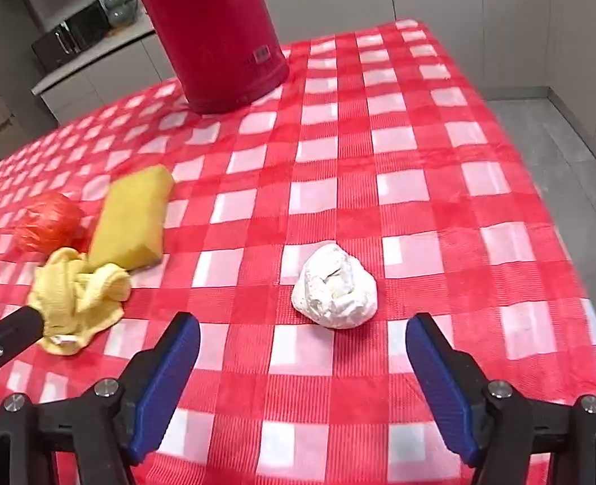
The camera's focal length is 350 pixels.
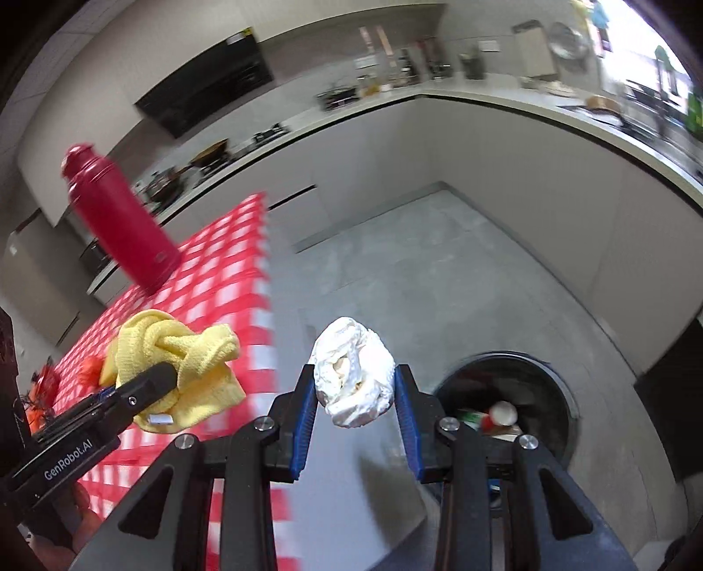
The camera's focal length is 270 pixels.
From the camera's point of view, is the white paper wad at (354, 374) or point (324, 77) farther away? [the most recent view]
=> Point (324, 77)
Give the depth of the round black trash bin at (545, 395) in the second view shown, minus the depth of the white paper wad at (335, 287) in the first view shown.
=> 153 mm
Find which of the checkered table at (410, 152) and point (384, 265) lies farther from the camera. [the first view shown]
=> The checkered table at (410, 152)
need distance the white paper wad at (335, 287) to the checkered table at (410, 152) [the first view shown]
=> 138 mm
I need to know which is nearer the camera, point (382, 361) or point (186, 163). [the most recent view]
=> Point (382, 361)
